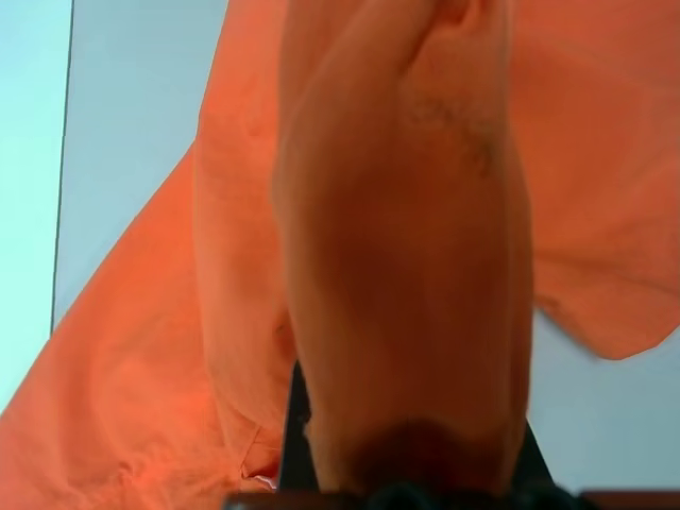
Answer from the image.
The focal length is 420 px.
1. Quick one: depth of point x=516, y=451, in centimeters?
Approx. 6.7 centimeters.
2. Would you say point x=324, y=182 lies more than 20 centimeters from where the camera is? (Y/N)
N.
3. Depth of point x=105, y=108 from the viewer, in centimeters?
Approx. 24.5 centimeters.
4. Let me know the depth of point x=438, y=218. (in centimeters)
Approx. 7.3 centimeters.
